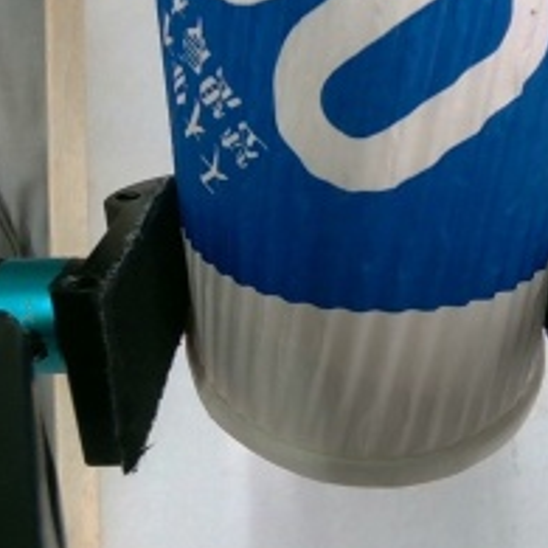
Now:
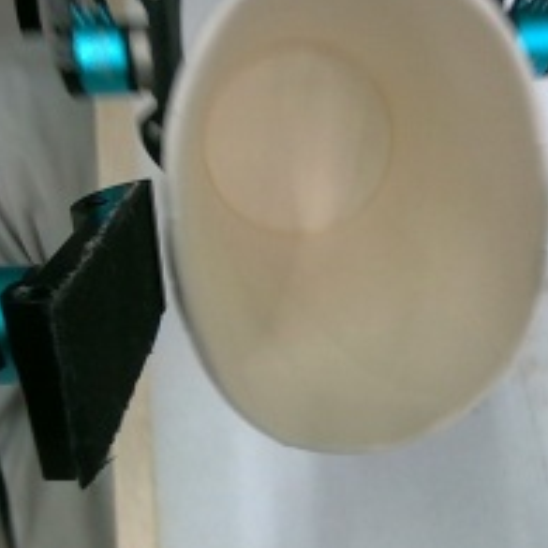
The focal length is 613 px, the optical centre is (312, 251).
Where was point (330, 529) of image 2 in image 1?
[283, 509]
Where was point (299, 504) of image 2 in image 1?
[252, 482]
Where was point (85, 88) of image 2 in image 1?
moved
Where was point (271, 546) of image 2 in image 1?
[219, 525]
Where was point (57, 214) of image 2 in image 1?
[13, 146]
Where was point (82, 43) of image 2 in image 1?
moved
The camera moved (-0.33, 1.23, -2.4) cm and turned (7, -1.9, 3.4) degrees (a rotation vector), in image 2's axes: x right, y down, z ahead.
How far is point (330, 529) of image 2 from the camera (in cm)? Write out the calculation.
Match in image 1: (283, 509)
Lens distortion: small
With the camera's turn undone = (283, 509) rotated by (-7, 1.9, -3.4) degrees = (321, 603)
Shift in y = 603 − 529 = 74 px
Pixels from centre = 603 − 251 = 352 px
Depth = (focal length × move down − pixels from centre × move ahead) ÷ shift = (613 × 1.23 − 352 × (-2.4)) ÷ 74 = (753.99 − (-844.8)) ÷ 74 = 1598.79 ÷ 74 = 21.6 cm
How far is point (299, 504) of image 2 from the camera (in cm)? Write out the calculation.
Match in image 1: (252, 482)
Lens distortion: small
With the camera's turn undone = (252, 482) rotated by (-7, 1.9, -3.4) degrees = (287, 574)
Shift in y = 574 − 504 = 70 px
Pixels from centre = 574 − 251 = 323 px
Depth = (focal length × move down − pixels from centre × move ahead) ÷ shift = (613 × 1.23 − 323 × (-2.4)) ÷ 70 = (753.99 − (-775.2)) ÷ 70 = 1529.19 ÷ 70 = 21.8 cm
